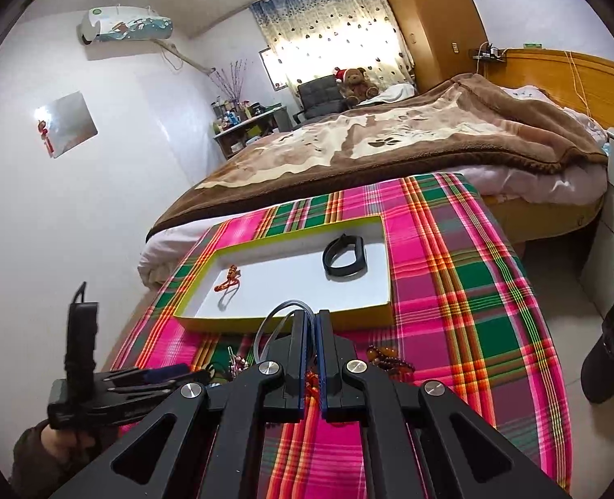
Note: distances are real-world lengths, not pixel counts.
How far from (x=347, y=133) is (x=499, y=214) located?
0.889 meters

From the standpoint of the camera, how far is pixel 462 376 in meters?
0.153

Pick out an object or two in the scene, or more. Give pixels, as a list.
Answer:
- grey wire bangle (276, 320)
- black band (345, 257)

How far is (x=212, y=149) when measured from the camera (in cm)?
232.1

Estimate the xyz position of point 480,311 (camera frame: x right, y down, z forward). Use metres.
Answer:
(0.163, 0.057, 0.189)

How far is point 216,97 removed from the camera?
239.1 centimetres

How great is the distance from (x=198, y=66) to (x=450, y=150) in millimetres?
2874

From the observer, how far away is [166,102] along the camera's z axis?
1690 millimetres

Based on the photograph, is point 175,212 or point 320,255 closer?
point 320,255

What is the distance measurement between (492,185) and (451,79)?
147.2cm

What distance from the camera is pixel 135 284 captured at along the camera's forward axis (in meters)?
1.320

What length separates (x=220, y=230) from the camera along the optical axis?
55.0 cm

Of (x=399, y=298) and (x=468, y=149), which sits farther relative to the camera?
(x=468, y=149)

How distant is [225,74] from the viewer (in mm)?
2259

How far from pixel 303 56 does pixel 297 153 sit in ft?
6.231

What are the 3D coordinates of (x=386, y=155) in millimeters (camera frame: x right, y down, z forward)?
(241, -284, 695)

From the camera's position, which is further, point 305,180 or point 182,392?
point 305,180

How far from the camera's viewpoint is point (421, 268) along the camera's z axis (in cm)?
26.0
